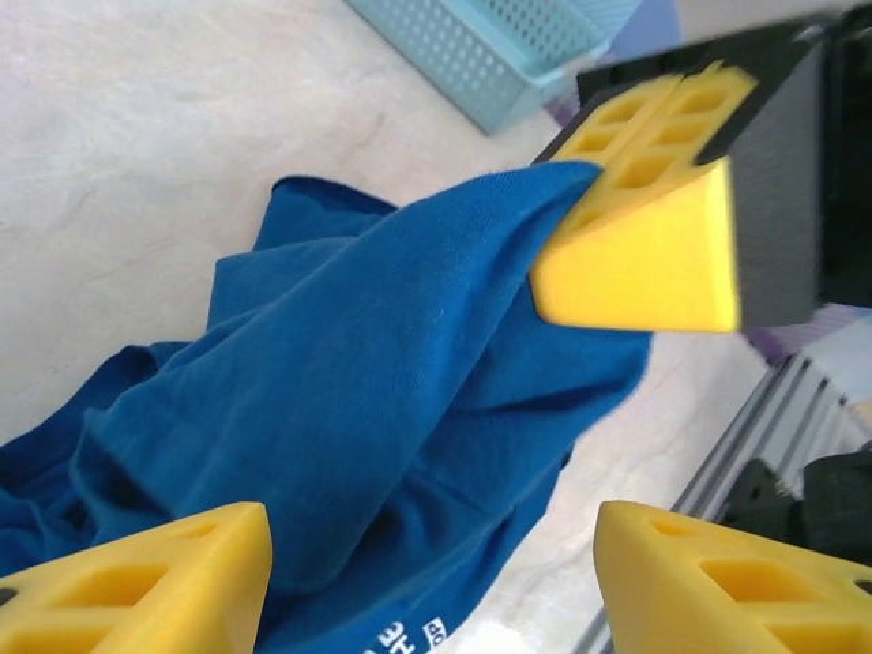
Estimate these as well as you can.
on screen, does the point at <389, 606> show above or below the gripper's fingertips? Below.
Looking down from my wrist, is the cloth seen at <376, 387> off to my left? Yes.
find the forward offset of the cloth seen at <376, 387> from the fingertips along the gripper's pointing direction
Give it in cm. 2.5 centimetres.
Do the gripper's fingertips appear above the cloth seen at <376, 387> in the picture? No.
